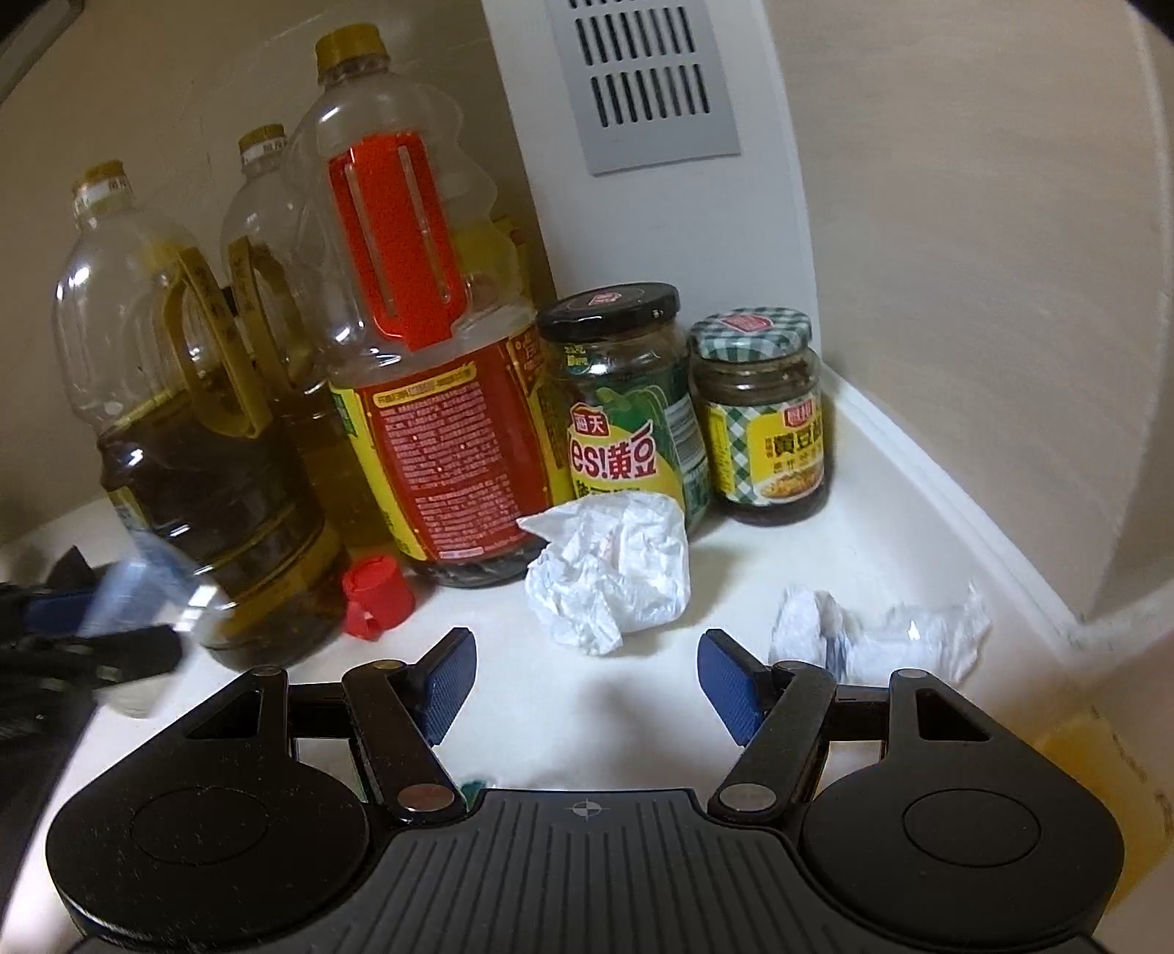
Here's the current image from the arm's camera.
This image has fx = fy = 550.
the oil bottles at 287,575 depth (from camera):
251 mm
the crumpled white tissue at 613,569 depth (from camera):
213 mm
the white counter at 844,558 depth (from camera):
236 mm
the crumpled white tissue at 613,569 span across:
69 mm
